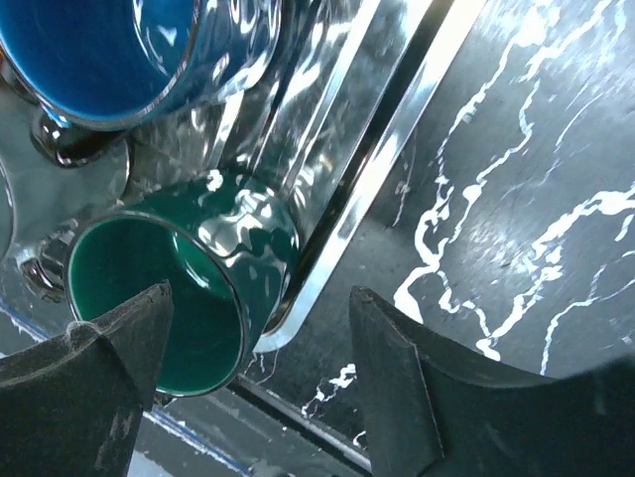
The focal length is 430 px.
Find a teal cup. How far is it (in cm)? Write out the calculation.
Pixel: (206, 238)
Edge pixels: (122, 207), (261, 332)
Span in the image = √((261 − 122)² + (332 − 207)²) = 187 px
Actual span ≈ 7.4 cm
Distance from the camera = focal length × actual span / span in the image = 430 × 7.4 / 187 = 17.0 cm
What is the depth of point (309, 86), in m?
0.21
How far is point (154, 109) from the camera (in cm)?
14.3
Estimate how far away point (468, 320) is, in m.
0.22
